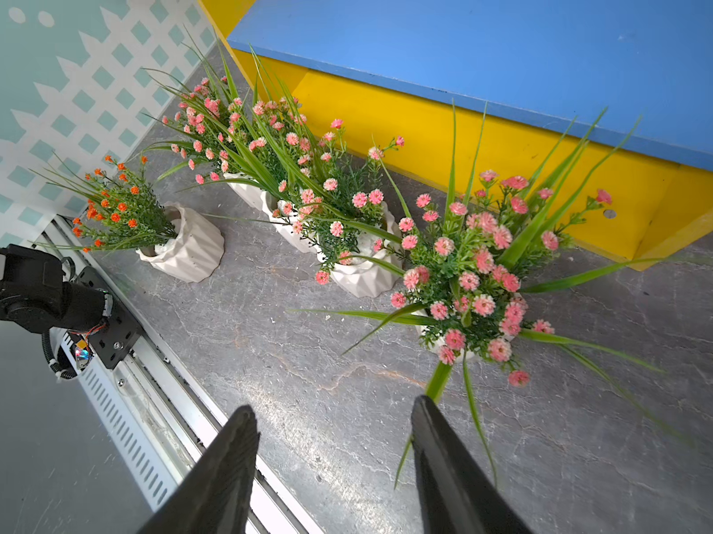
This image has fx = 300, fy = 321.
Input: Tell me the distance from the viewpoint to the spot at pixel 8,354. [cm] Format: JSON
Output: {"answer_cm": 48.2}
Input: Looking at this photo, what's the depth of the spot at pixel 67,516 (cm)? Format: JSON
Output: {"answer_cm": 35.9}
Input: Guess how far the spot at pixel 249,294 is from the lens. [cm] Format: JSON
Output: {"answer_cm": 40.1}
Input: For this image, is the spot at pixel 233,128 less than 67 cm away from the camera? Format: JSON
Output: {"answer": true}
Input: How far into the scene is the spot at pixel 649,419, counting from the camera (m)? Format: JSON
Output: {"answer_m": 0.274}
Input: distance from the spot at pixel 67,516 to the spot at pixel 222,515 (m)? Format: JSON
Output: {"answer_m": 0.523}
